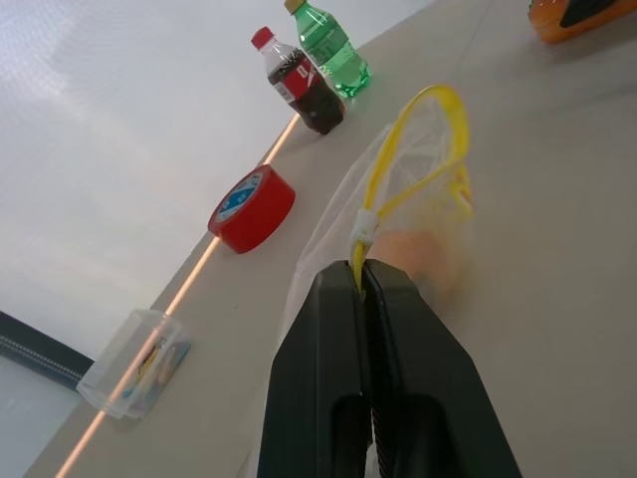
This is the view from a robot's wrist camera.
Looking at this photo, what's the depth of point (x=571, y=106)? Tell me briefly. Maybe 23.7 centimeters.
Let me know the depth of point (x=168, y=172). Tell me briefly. Around 76.1 centimeters.
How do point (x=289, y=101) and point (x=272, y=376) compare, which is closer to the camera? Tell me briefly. Point (x=272, y=376).
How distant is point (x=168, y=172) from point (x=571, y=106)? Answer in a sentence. They're about 68.9 centimeters apart.
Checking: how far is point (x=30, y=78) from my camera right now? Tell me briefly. Somewhere near 63.9 centimeters.
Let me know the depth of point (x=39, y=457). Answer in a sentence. The depth is 48.6 centimeters.
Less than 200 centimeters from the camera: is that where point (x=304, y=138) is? Yes.
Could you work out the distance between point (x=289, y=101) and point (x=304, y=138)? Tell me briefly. About 9.5 centimeters.
